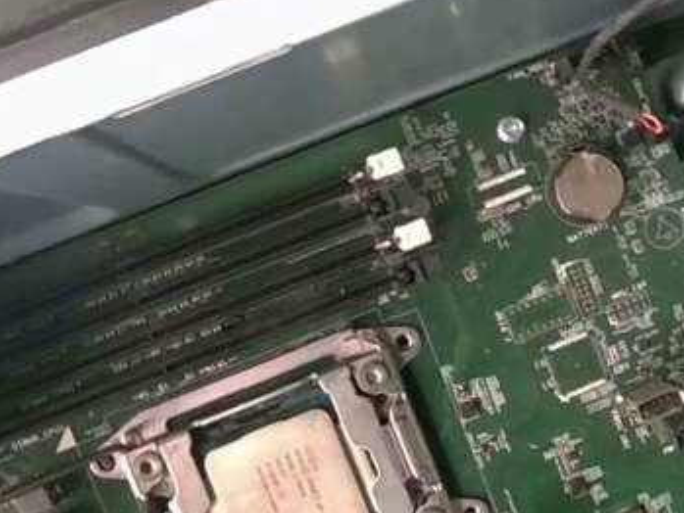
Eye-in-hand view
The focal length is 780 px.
[request] What depth does the camera see the round coin battery at (x=586, y=185) at?
[reply] 22.5 centimetres
[request] how far away is the spot at (x=514, y=106) from the camera in this shot
[reply] 23.1 centimetres
[request] Judge whether the cpu at (x=289, y=490) lies more than 10 centimetres away from the camera. True or false?
[reply] True
[request] farther from camera: the spot at (x=0, y=44) than the spot at (x=485, y=128)? True or false?
[reply] False
[request] Please estimate how far the cpu at (x=289, y=490) lies from the round coin battery at (x=586, y=185).
[reply] 12.4 centimetres
[request] What is the distance between the camera and the spot at (x=51, y=472)?
[reply] 22.9 centimetres
[request] camera to the spot at (x=349, y=300) distance pls
[reply] 22.6 centimetres
